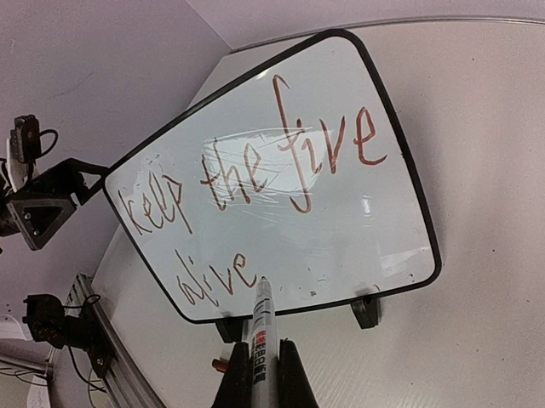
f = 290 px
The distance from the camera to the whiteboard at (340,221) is 22 centimetres.
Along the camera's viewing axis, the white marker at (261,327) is 11 centimetres out.
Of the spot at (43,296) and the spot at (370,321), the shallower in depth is the spot at (370,321).
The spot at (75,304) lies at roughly 59 centimetres from the camera.
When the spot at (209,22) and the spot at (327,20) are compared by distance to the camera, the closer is the spot at (327,20).
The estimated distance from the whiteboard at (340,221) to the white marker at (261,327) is 13 centimetres.
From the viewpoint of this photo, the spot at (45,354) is 58 centimetres away.
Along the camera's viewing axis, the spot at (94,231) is 63 centimetres out.
